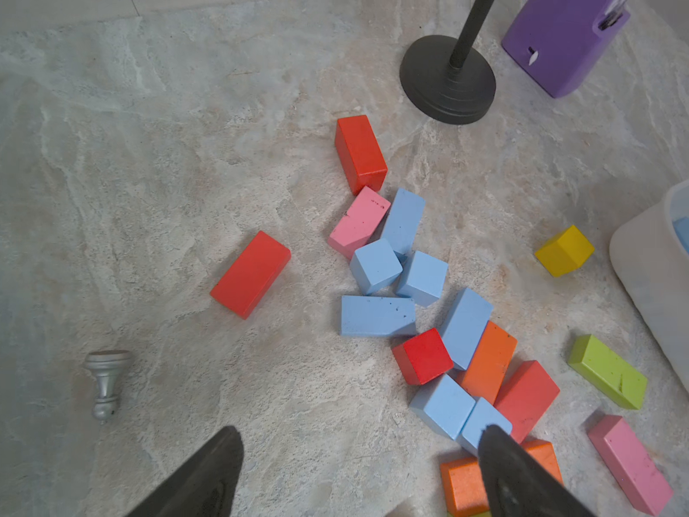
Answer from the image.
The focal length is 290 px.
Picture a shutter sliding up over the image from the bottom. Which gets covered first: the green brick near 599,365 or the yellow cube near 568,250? the green brick
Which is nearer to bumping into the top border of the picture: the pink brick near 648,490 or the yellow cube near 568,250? the yellow cube
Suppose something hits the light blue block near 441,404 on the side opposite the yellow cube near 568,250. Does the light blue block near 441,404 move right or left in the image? right
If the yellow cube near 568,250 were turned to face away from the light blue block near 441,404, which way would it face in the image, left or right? right
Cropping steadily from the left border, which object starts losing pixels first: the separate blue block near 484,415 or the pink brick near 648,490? the separate blue block
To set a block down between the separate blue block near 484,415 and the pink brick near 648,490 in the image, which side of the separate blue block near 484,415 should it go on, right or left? right
